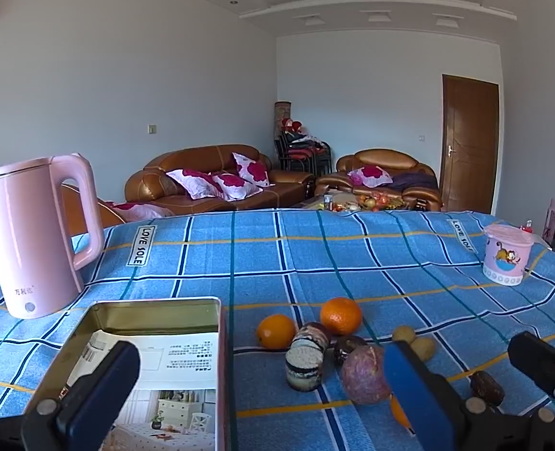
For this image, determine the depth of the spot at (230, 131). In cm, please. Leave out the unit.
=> 364.6
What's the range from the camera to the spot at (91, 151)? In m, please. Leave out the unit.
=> 2.058
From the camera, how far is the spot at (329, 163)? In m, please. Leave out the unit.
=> 4.331
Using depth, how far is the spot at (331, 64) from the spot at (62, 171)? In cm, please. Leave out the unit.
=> 458.8
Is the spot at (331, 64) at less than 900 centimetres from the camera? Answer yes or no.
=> yes
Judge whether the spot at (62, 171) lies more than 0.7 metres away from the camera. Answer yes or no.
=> no
